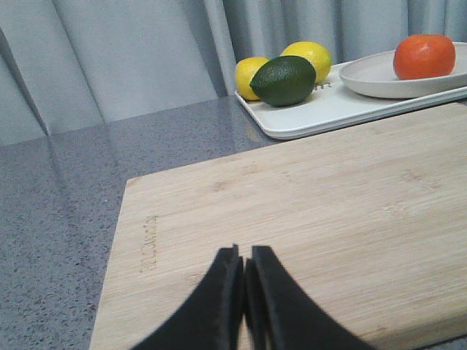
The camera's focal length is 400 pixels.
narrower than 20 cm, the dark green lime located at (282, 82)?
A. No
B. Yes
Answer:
B
